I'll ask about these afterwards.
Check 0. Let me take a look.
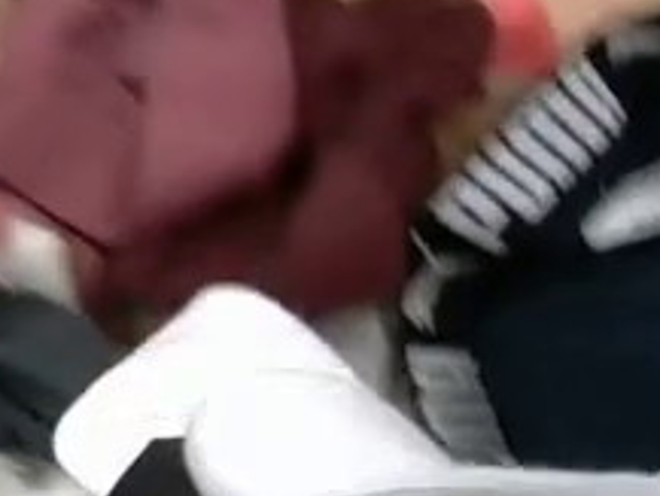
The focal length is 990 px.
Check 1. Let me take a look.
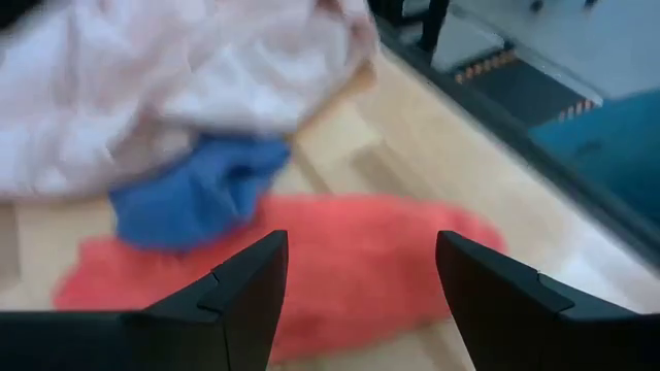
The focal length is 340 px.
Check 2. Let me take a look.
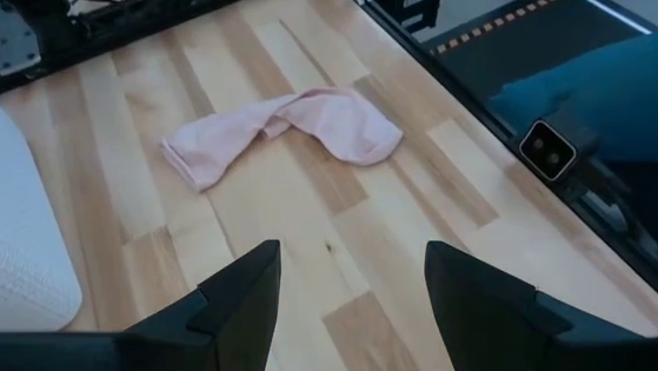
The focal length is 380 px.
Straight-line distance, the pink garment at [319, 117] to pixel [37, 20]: 36 cm.
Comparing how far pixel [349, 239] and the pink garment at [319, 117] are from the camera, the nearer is pixel [349, 239].
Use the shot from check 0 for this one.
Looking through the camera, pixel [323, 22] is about 39 cm away.
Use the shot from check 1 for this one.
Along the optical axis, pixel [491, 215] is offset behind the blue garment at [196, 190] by 2 cm.
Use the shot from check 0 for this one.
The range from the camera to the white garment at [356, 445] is 9 cm.
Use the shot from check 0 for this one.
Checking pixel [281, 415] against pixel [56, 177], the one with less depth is pixel [281, 415].
